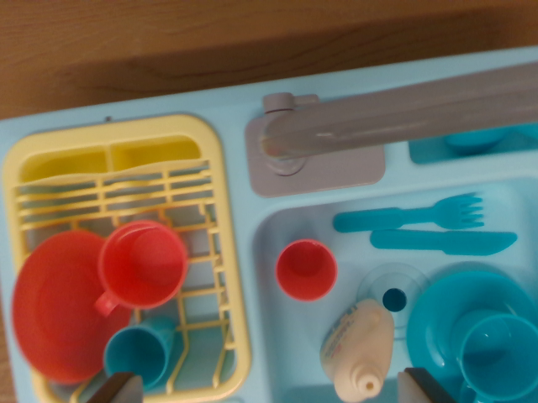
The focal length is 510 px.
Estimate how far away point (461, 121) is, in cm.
14.8
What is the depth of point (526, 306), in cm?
37.5
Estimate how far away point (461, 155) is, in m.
0.350
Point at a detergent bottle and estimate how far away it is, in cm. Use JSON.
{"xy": [356, 354], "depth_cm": 31.3}
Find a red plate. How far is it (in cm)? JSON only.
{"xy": [62, 333], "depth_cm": 33.5}
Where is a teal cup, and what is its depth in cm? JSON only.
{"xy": [139, 350], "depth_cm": 36.7}
